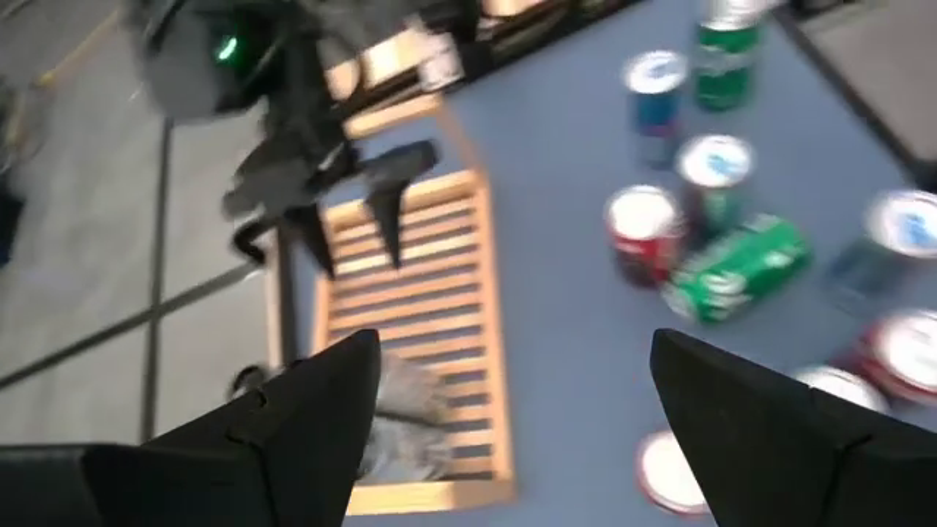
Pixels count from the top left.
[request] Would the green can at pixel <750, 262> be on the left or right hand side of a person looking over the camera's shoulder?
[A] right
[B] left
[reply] [A]
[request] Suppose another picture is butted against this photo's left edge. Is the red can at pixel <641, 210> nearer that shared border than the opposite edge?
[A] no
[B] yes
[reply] [A]
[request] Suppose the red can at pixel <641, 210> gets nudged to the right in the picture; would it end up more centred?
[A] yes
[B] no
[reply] [B]
